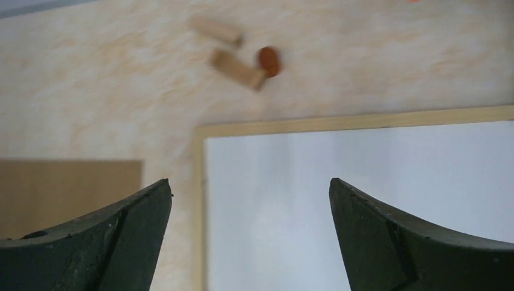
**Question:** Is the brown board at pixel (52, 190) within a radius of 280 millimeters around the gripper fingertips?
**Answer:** no

